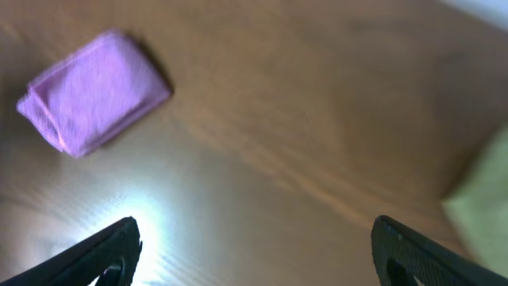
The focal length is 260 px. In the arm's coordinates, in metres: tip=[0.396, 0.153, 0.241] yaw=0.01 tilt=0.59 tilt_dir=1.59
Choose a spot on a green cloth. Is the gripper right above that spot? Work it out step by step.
Green cloth: at (477, 205)
Going straight down, the gripper lands at: (253, 199)
Error right in the image: about 0.270 m
Error up in the image: about -0.004 m
Image right, in the arm's axes = (cos(yaw), sin(yaw)) = (cos(0.01), sin(0.01)) = (1.000, 0.010)
Image up, in the arm's axes = (-sin(yaw), cos(yaw)) = (-0.010, 1.000)
Move = error right * image right + error up * image up = 0.270 * (1.000, 0.010) + (-0.004) * (-0.010, 1.000) = (0.270, -0.001) m
Target = tip + move = (0.396, 0.153) + (0.270, -0.001) = (0.666, 0.152) m
Distance to move = sqrt(0.270^2 + (-0.001)^2) = 0.270 m
Lined up (within 0.02 m)? 0.270 >= 0.02, so no
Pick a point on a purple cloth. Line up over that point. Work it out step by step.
Purple cloth: at (103, 87)
Going straight down, the gripper lands at: (253, 199)
Error right in the image: about -0.184 m
Error up in the image: about 0.134 m
Image right, in the arm's axes = (cos(yaw), sin(yaw)) = (cos(0.01), sin(0.01)) = (1.000, 0.010)
Image up, in the arm's axes = (-sin(yaw), cos(yaw)) = (-0.010, 1.000)
Move = error right * image right + error up * image up = -0.184 * (1.000, 0.010) + 0.134 * (-0.010, 1.000) = (-0.185, 0.132) m
Target = tip + move = (0.396, 0.153) + (-0.185, 0.132) = (0.211, 0.285) m
Distance to move = sqrt((-0.185)^2 + 0.132^2) = 0.227 m
Already lined up (within 0.02 m)? 0.227 >= 0.02, so no
